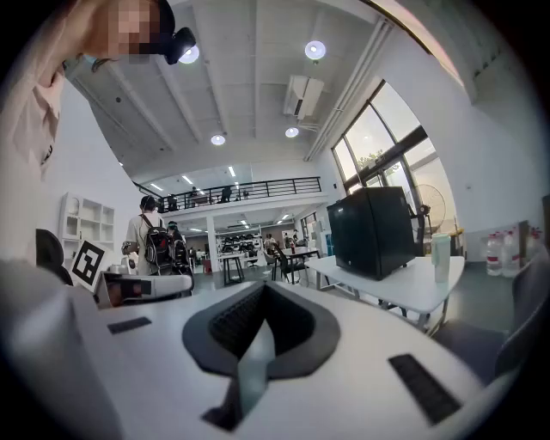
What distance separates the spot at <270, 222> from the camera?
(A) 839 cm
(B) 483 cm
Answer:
A
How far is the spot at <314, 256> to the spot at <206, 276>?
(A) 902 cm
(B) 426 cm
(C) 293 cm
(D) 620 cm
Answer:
B
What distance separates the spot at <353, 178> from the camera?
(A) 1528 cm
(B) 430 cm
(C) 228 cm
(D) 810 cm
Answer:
B
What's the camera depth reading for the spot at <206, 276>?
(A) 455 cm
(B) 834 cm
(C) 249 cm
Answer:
A
